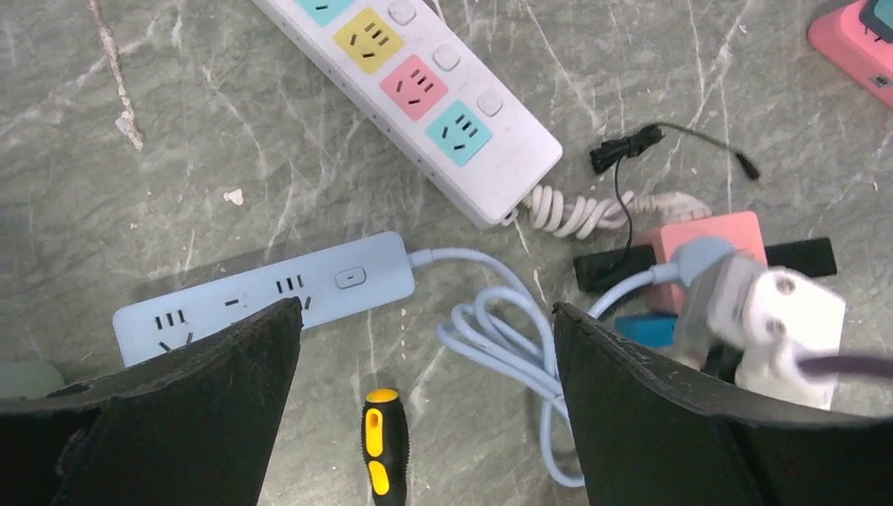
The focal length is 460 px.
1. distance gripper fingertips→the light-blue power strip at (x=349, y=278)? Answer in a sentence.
I'd put it at 5.7 inches.
